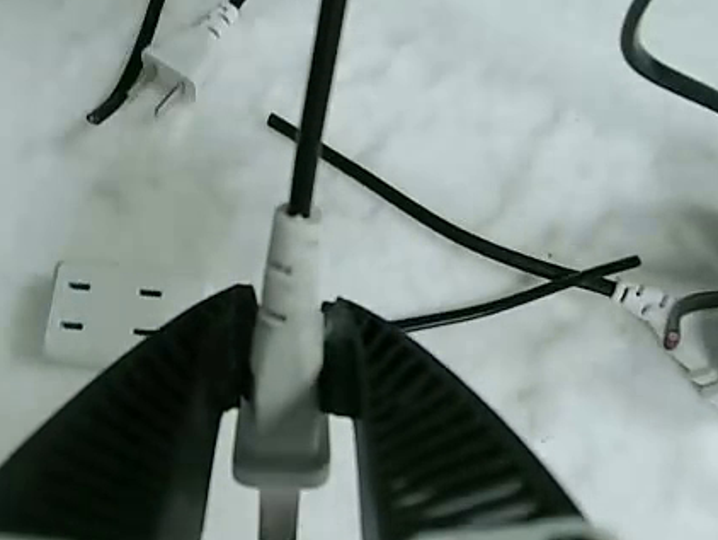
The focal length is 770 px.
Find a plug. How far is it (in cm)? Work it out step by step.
Pixel: (179, 63)
Opposite edges: (179, 30), (207, 81)
Size in pixels = √((207 - 179)² + (81 - 30)²) = 58 px
Physical size ≈ 2.1 cm
Depth = focal length × physical size / size in pixels = 770 × 2.1 / 58 = 27.9 cm
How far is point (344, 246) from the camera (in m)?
0.261
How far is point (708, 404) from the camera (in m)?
0.244
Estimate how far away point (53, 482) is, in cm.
8.8
